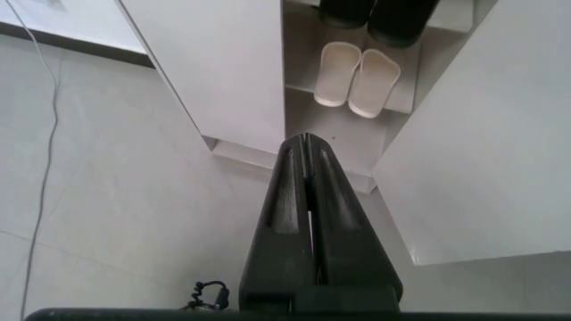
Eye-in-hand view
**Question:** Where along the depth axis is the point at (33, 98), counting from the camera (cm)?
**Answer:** 129.1

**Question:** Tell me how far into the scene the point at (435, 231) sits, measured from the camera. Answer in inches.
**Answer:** 24.2

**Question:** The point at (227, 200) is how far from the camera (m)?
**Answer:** 1.060

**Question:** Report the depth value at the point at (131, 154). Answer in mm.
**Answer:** 1161

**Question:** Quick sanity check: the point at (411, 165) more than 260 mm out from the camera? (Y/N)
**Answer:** Y

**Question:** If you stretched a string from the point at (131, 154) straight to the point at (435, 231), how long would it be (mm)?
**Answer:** 1092

